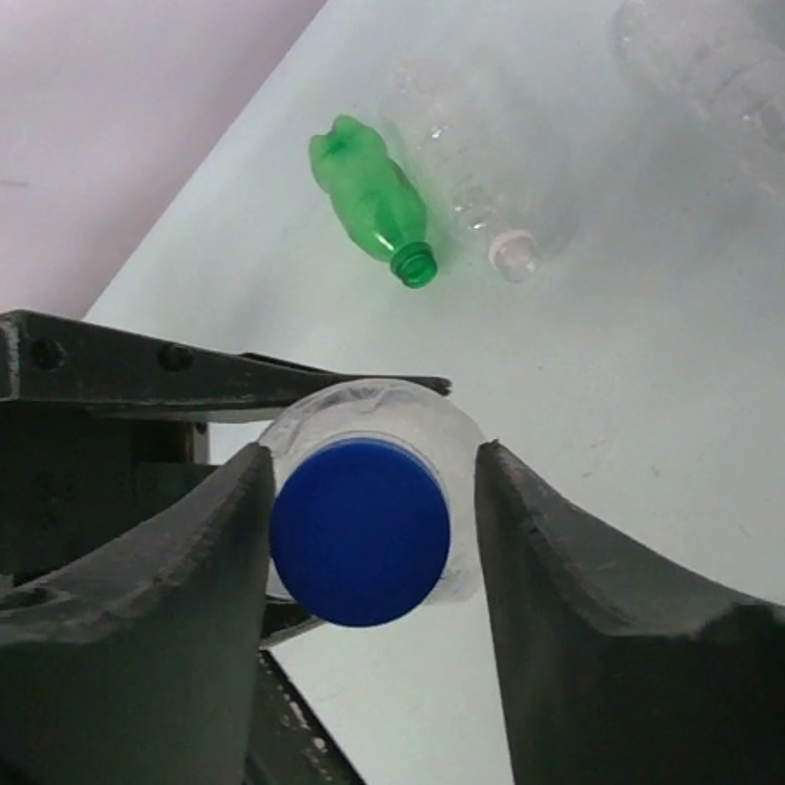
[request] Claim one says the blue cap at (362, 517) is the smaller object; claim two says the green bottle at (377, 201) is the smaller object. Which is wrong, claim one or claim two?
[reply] claim two
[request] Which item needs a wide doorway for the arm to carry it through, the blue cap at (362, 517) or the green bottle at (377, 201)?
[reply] the green bottle
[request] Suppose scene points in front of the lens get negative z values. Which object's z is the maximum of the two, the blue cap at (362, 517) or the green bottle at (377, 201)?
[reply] the blue cap
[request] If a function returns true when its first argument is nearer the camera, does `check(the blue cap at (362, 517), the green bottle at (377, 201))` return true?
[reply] yes
